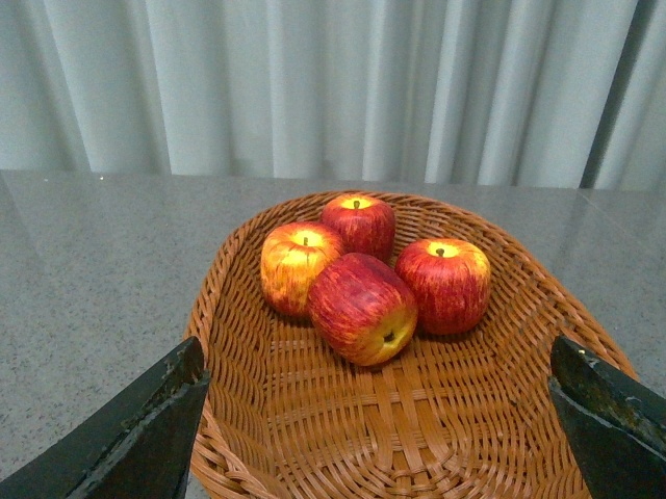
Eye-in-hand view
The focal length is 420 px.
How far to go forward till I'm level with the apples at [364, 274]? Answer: about 0.149 m
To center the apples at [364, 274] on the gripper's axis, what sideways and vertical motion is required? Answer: right: 0.012 m / down: 0.076 m
